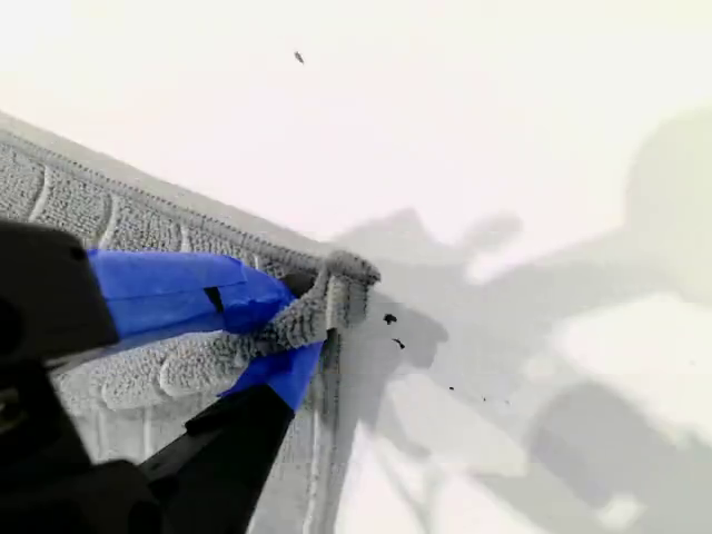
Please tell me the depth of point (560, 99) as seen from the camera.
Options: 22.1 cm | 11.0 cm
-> 11.0 cm
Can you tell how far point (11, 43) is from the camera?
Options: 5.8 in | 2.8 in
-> 5.8 in
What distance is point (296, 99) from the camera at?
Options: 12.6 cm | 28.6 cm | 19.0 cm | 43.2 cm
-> 12.6 cm
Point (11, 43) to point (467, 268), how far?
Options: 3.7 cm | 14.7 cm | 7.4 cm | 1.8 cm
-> 14.7 cm
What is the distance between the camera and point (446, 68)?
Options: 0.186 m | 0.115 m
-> 0.115 m
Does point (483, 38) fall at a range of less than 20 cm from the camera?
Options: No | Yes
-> Yes
